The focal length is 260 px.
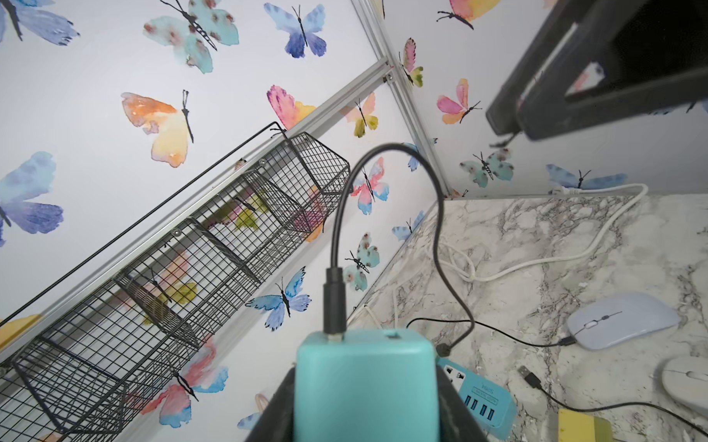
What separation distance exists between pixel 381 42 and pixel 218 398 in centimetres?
83.0

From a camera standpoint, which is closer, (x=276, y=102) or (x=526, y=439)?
(x=526, y=439)

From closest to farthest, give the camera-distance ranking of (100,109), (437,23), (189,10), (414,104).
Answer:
1. (100,109)
2. (189,10)
3. (437,23)
4. (414,104)

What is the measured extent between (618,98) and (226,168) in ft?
1.650

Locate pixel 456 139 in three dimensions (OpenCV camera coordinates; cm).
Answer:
(28.8, -21.3, 73.2)

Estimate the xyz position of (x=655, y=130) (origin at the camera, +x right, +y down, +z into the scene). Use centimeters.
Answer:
(54.2, -15.3, 46.3)

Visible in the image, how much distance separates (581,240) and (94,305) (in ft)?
2.629

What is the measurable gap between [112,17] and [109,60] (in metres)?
0.056

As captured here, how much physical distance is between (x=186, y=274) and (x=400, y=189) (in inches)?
21.97

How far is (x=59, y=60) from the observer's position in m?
0.360

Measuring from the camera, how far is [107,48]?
15.18 inches

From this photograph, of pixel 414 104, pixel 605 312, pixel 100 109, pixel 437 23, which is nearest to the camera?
pixel 605 312

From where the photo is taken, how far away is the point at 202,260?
45.9cm

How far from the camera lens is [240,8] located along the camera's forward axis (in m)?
0.486

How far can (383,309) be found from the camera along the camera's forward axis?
1.939 feet

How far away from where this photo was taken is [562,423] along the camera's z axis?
0.284 meters

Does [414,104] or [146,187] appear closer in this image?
[146,187]

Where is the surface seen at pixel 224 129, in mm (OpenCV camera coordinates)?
(-231, -153, 476)

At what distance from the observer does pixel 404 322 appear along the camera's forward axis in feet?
1.747

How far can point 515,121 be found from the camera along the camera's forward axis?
116 millimetres

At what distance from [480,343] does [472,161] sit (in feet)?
1.614

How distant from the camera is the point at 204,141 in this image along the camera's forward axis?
18.06 inches
